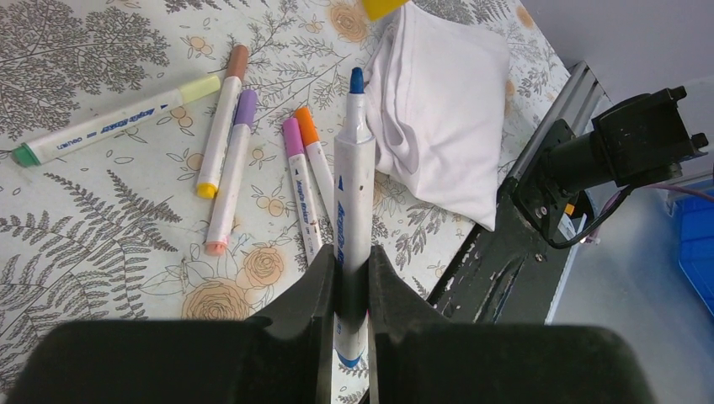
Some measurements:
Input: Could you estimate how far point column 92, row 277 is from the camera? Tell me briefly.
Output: Roughly 7.6 inches from the viewpoint.
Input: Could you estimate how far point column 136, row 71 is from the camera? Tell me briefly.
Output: Roughly 9.3 inches from the viewpoint.
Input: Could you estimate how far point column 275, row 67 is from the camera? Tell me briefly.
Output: Roughly 11.6 inches from the viewpoint.
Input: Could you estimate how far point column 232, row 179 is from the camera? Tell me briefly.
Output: Roughly 9.4 inches from the viewpoint.
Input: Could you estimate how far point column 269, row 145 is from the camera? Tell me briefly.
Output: Roughly 10.7 inches from the viewpoint.
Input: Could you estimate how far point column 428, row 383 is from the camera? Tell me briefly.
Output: Roughly 1.3 inches from the viewpoint.
